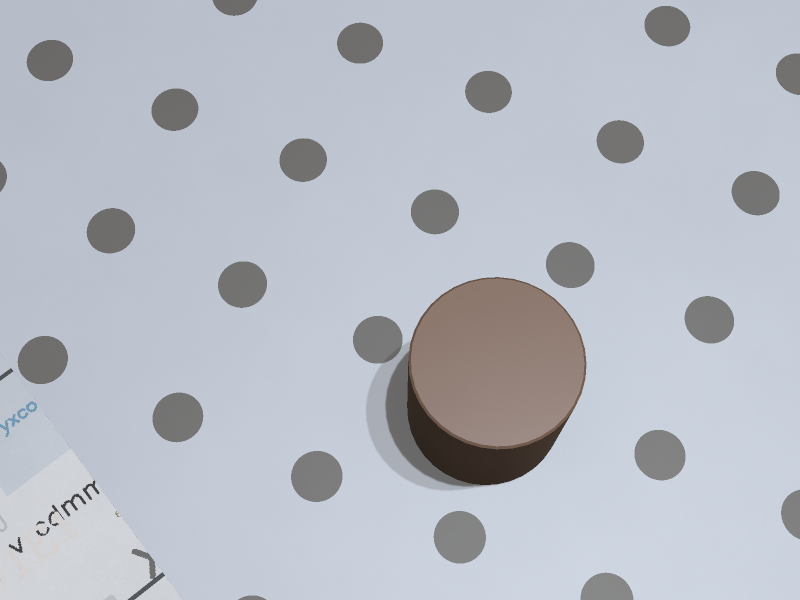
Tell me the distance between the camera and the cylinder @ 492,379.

34.0cm.

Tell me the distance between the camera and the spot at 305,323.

40.5cm.

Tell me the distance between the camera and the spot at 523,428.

33.6cm.

